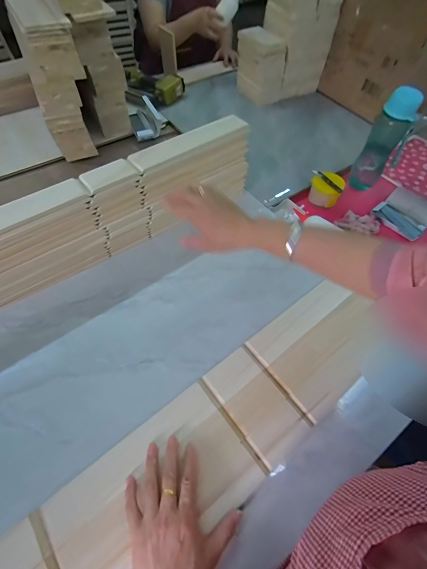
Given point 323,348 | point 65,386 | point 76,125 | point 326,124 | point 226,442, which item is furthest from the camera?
point 326,124

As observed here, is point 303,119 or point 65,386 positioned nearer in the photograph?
point 65,386

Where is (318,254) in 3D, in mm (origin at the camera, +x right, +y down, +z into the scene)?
(142, -40, 370)

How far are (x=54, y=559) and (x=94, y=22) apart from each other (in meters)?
0.998

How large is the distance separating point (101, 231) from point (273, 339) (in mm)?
403

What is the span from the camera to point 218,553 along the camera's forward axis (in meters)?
0.340

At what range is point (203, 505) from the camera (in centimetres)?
37.1

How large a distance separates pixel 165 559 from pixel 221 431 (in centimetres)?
15.8

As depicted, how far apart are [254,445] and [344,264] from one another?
0.991ft

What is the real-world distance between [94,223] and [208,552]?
0.534 metres

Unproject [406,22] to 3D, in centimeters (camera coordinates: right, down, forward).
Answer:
(54.3, -73.9, 77.2)

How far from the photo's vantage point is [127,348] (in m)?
0.504

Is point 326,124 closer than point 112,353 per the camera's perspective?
No

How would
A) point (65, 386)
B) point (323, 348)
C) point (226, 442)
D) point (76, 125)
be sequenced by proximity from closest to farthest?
point (226, 442), point (65, 386), point (323, 348), point (76, 125)

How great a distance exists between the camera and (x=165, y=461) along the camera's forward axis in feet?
1.267

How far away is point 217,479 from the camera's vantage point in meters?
0.393

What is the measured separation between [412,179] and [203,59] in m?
0.977

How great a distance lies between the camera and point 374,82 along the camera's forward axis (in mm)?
882

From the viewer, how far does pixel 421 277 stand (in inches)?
11.10

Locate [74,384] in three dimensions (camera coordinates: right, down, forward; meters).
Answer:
(-0.237, 0.171, 0.468)

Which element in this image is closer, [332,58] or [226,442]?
[226,442]

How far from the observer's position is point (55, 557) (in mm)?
350

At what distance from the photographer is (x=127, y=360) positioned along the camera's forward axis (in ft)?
1.621
